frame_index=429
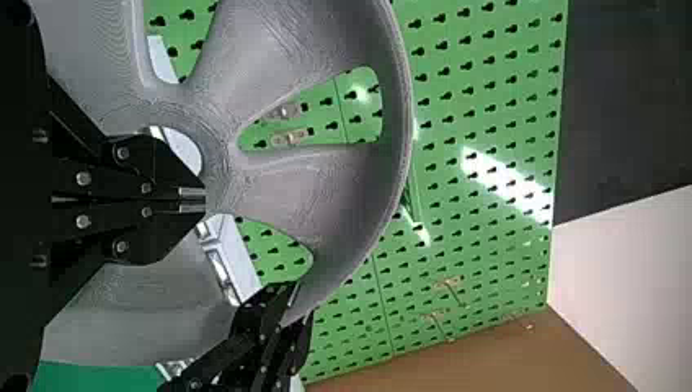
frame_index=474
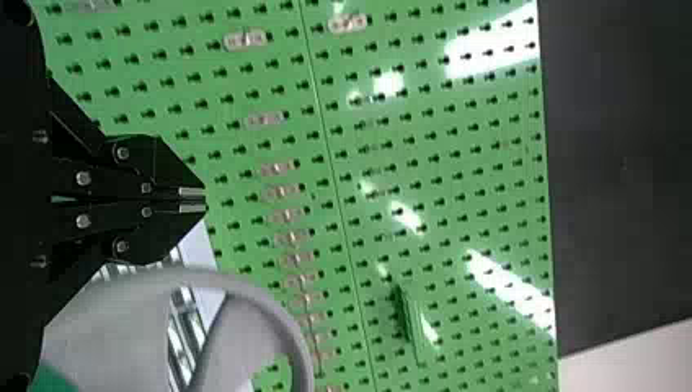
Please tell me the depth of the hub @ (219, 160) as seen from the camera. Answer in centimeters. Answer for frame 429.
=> Its depth is about 18.4 cm.
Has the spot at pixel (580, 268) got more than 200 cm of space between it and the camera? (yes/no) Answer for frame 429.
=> no
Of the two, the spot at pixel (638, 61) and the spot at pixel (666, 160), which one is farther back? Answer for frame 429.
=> The spot at pixel (666, 160) is more distant.
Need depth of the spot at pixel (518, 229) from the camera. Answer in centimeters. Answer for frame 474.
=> Maybe 83.4 cm.
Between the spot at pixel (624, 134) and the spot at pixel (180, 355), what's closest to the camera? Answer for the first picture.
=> That's the spot at pixel (180, 355).
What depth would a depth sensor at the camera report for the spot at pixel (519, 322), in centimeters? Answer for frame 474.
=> Close to 88.7 cm.
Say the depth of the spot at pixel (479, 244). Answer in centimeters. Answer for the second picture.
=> The camera is 82.5 cm from the spot at pixel (479, 244).
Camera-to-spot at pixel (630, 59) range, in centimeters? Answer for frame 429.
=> The spot at pixel (630, 59) sits about 85.0 cm away.
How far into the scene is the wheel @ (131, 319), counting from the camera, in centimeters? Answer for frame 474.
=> Around 25.3 cm.
